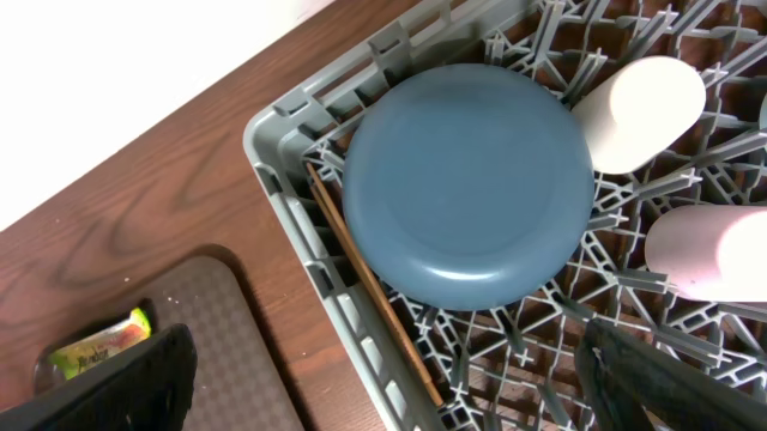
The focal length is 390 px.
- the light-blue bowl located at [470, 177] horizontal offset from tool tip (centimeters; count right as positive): 6.2
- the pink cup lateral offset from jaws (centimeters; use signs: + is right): 21.2
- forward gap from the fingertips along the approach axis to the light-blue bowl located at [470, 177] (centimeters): 18.6
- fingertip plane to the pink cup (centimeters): 15.1
